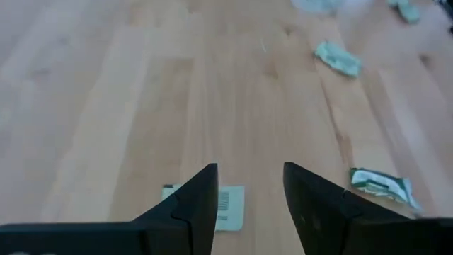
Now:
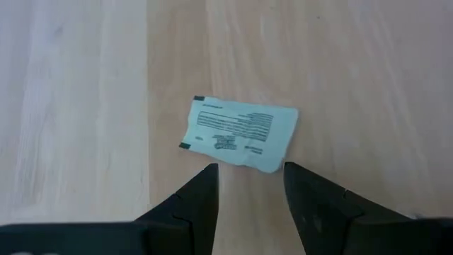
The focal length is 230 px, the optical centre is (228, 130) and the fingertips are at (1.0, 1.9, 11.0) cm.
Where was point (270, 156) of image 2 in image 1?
[234, 219]
